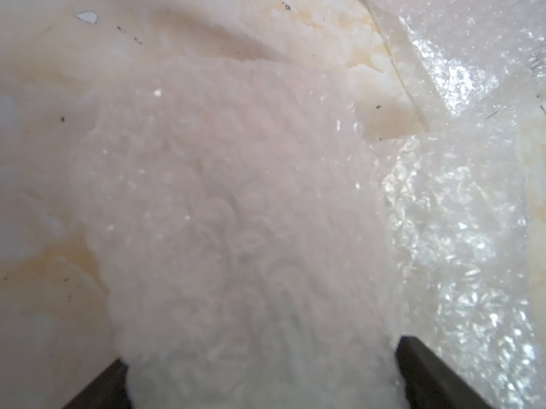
1. What is the distance between the camera and the surface at [383, 3]? In inches, please. Reply in plain English.
From the look of it, the surface at [383, 3] is 6.5 inches from the camera.
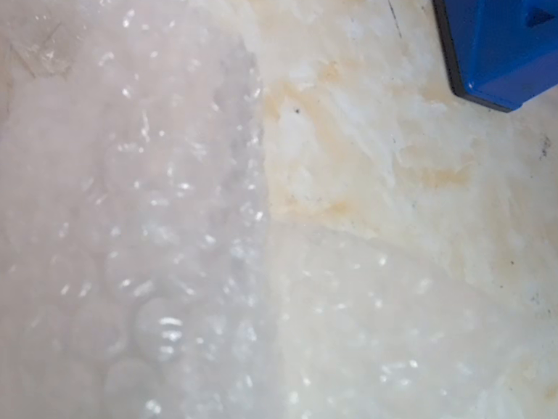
2. What is the distance between the camera and the surface at [326, 6]? In inches, please. Reply in plain English.
From the look of it, the surface at [326, 6] is 11.8 inches from the camera.
